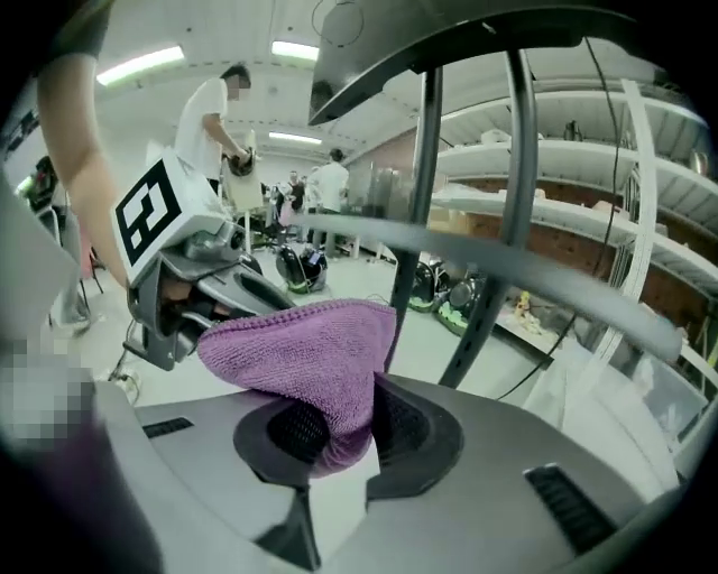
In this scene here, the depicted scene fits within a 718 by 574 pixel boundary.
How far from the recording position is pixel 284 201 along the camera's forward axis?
2.615 m

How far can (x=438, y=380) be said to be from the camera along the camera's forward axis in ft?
2.315

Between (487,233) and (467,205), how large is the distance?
440mm

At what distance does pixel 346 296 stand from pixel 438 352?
2.856 feet

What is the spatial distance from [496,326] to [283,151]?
6.361 metres

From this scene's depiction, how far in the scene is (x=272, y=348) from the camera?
0.216ft

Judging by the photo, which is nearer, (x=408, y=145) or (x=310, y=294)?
(x=310, y=294)

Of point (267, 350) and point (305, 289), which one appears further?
point (305, 289)

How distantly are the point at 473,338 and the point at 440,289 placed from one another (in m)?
1.161

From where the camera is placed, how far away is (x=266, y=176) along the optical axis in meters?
4.384

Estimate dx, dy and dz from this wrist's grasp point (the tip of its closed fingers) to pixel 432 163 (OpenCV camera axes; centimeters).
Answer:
(17.9, -33.1, 20.0)

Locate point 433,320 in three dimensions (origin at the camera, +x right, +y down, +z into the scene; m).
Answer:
(0.619, 0.246, 1.254)

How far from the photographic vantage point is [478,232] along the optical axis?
1.657 metres

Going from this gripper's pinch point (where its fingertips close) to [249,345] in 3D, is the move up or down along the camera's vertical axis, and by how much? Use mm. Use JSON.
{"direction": "up", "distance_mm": 28}

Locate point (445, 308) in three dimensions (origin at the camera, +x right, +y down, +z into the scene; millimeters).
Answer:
(668, 147, 1154)

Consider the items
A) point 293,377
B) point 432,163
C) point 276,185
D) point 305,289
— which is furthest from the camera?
point 276,185

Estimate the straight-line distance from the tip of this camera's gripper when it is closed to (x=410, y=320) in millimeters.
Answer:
1212

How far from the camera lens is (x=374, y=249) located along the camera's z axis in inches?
145.00

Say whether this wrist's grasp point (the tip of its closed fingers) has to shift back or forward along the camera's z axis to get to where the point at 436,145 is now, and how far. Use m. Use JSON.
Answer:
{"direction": "forward", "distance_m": 0.188}

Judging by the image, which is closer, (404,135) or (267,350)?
(267,350)

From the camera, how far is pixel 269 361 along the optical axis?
0.211 ft

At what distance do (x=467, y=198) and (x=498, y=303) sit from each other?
1391 mm

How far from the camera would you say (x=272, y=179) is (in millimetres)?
4479

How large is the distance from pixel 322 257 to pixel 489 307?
133.1 cm

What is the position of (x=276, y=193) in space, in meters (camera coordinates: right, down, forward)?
(-1.282, -1.571, 2.441)

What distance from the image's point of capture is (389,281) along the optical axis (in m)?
2.041

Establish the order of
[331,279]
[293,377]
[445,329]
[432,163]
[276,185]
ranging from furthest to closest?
1. [276,185]
2. [331,279]
3. [445,329]
4. [432,163]
5. [293,377]
